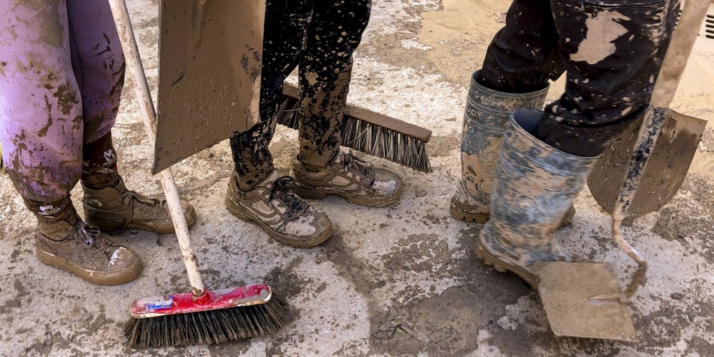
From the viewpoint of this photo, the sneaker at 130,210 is one hundred sixty-eight centimetres away.
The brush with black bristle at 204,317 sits one hundred forty-five centimetres from the camera.
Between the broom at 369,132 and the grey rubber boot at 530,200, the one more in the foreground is the grey rubber boot.
